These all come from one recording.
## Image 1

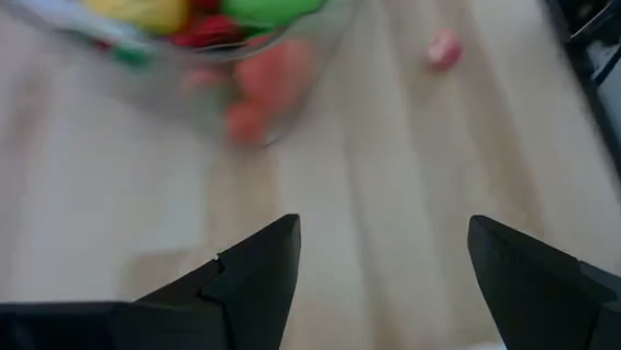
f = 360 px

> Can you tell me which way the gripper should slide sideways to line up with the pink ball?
right
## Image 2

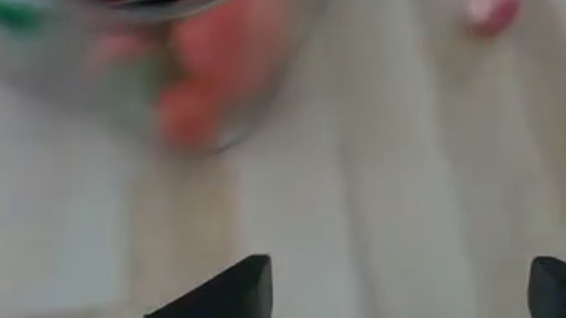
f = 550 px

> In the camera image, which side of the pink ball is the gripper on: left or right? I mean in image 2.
left
